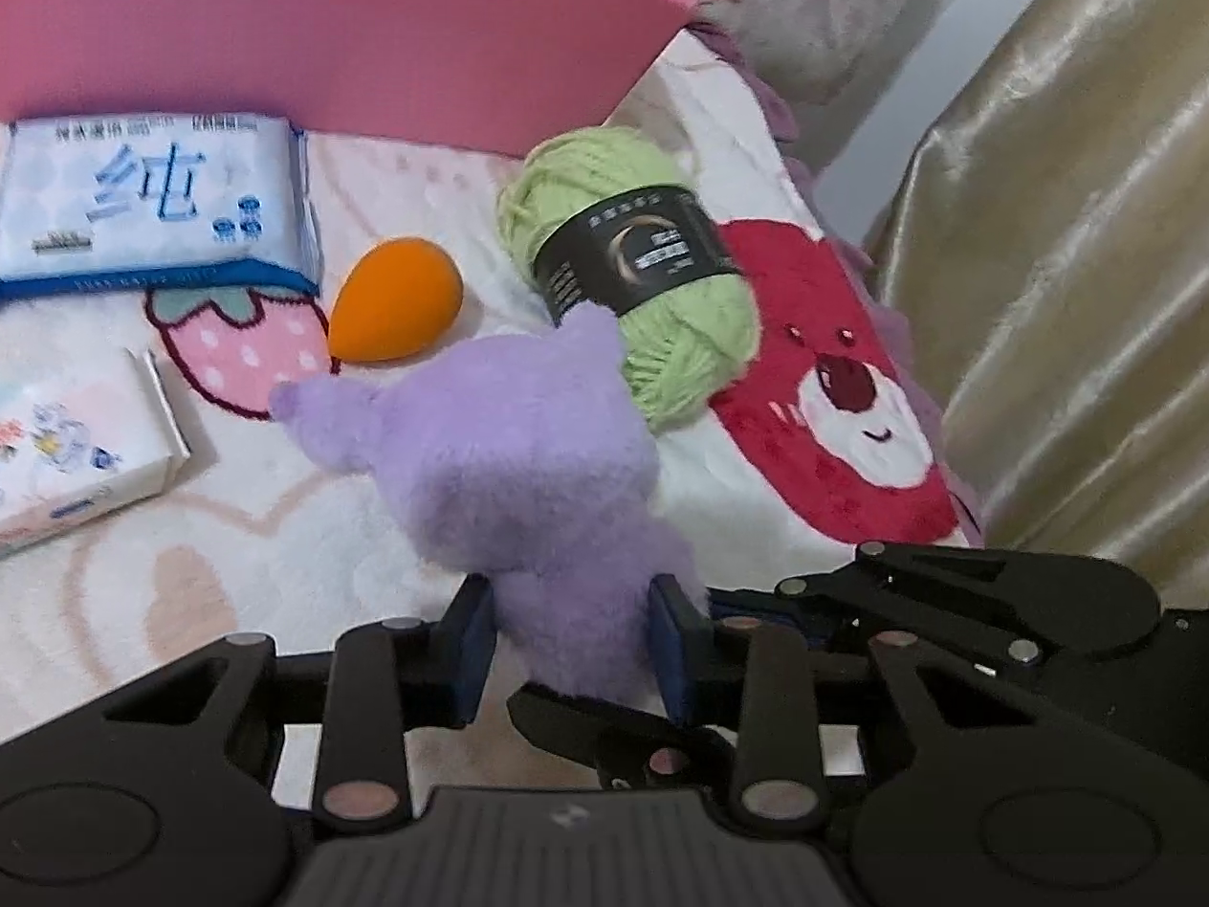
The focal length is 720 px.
(1) If you ran a tape measure from the lens to each object, which of the purple plush toy or the orange egg-shaped sponge would give the smaller reading?
Solution: the purple plush toy
(2) With scissors working up from the picture's bottom, which of the purple plush toy or the orange egg-shaped sponge do they reach first?
Solution: the purple plush toy
